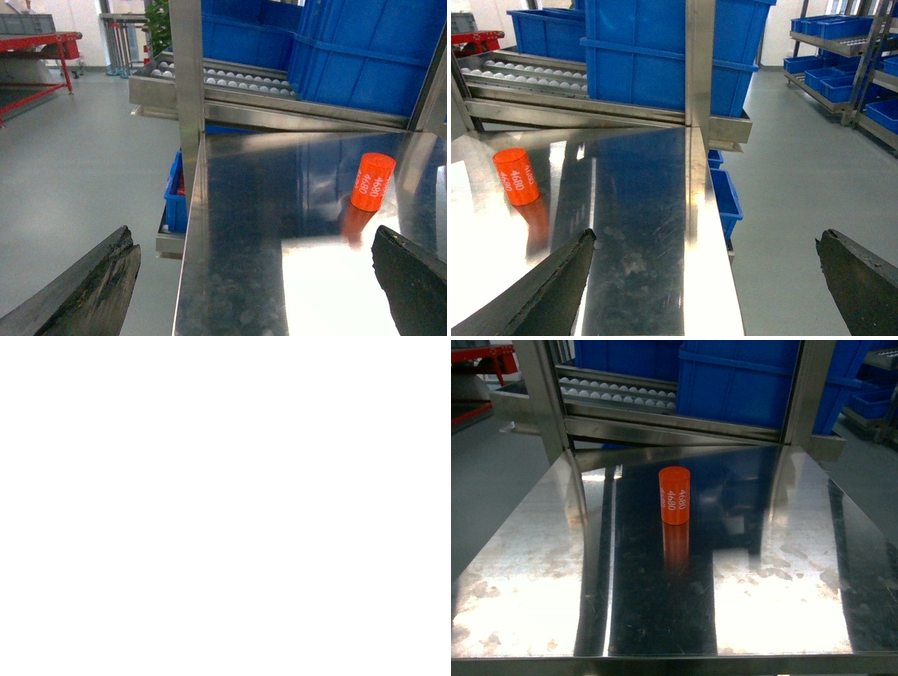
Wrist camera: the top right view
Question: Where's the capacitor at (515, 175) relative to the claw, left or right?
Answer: Left.

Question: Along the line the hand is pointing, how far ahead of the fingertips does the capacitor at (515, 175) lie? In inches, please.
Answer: 11.5 inches.

